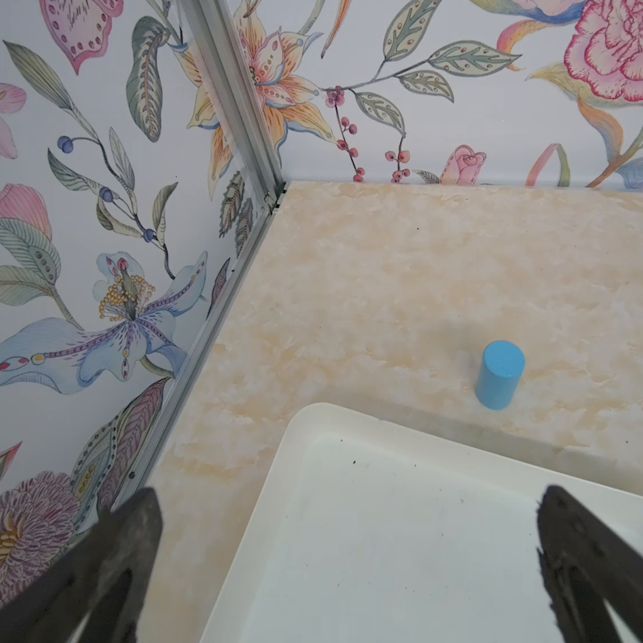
Question: For the small blue cylinder @ column 503, row 359, what's the left/right correction for the gripper? In mm, please.
Answer: That's 112 millimetres to the right.

Question: How far should I advance the hand so its fingertips are level with the small blue cylinder @ column 503, row 359? In mm, please.
Answer: The small blue cylinder @ column 503, row 359: 170 millimetres.

